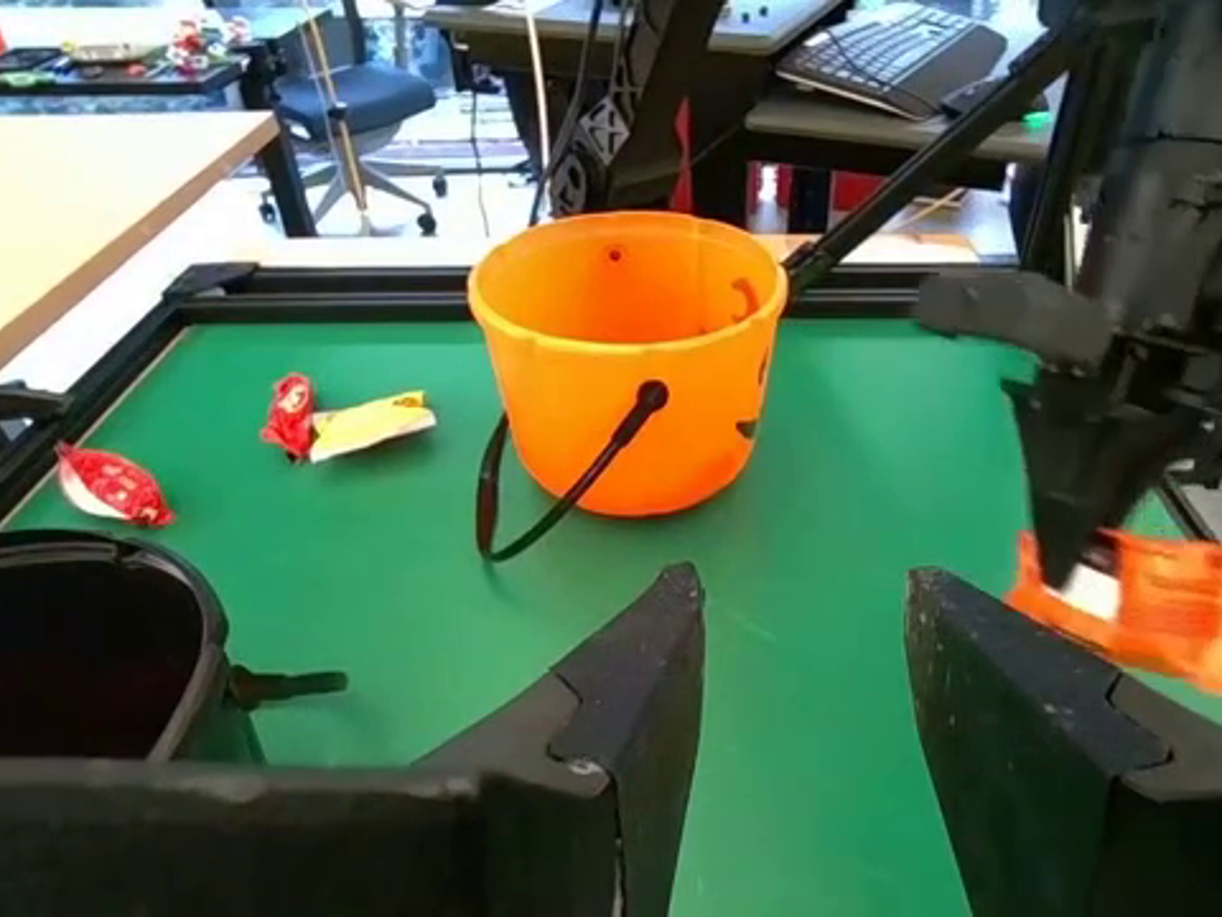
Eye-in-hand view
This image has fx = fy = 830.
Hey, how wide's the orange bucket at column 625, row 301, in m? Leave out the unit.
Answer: 0.148
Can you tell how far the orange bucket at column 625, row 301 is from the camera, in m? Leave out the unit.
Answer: 0.560
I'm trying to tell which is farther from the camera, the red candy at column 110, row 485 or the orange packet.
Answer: red candy
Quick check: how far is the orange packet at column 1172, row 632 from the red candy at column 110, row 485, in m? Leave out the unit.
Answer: 0.566
